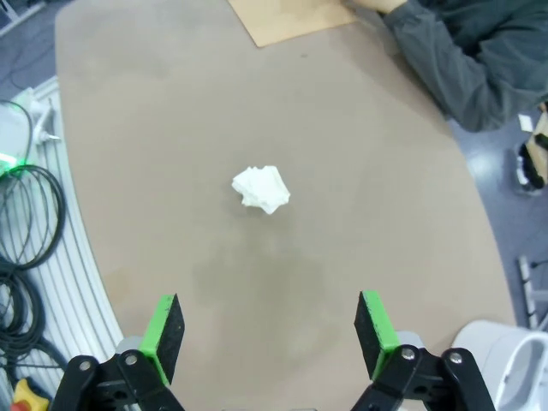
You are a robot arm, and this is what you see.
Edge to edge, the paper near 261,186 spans 5.7 cm.
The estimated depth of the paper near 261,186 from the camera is 39.1 cm.
